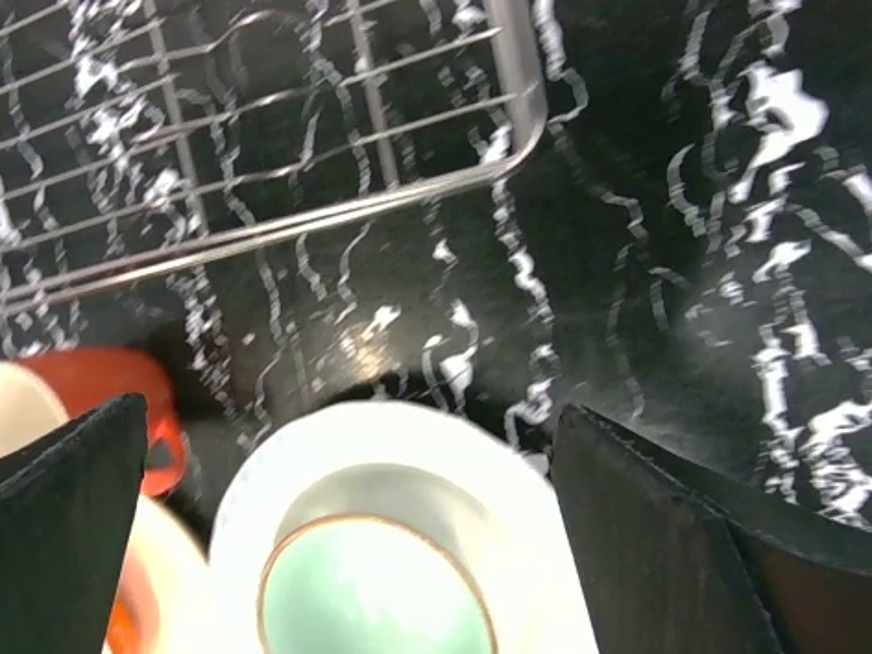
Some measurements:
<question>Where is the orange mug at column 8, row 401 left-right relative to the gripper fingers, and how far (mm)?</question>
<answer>left: 170mm</answer>
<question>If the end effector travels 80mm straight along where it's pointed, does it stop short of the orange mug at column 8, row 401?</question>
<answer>yes</answer>
